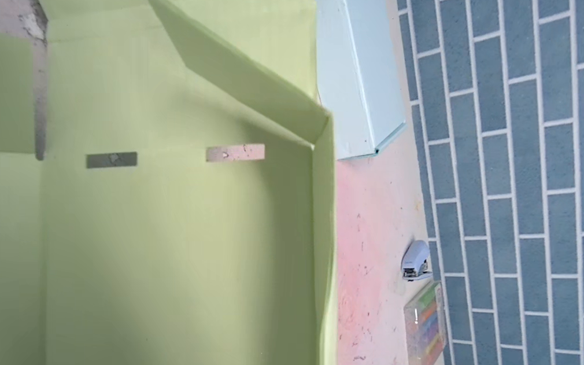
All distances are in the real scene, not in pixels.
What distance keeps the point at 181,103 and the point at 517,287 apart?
0.645 meters

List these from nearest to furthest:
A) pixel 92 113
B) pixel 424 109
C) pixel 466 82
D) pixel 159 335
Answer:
pixel 159 335 → pixel 92 113 → pixel 466 82 → pixel 424 109

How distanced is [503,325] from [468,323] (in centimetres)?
5.9

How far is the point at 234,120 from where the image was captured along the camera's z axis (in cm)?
13.2

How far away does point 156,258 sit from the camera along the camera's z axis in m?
0.136

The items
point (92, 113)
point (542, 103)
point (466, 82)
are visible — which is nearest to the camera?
point (92, 113)

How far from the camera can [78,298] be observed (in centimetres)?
14.4

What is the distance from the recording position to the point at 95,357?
0.137 meters

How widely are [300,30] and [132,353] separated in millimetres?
115

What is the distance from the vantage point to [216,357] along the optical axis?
12.3cm

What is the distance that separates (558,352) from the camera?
1.924 feet

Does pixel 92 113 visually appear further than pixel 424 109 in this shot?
No

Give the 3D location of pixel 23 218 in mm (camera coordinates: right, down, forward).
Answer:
(-98, 14, 152)

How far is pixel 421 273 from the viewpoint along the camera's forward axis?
511 mm

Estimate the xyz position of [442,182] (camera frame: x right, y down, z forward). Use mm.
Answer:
(254, 3, 638)

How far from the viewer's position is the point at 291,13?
0.434 feet

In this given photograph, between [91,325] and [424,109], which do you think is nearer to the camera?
[91,325]

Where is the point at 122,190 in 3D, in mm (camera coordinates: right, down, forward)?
(-60, 4, 146)

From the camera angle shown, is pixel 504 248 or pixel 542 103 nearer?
pixel 542 103

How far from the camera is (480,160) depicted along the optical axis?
600 millimetres

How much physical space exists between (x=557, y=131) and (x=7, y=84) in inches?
24.13

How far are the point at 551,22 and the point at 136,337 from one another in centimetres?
60.9

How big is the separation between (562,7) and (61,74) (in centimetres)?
58.8
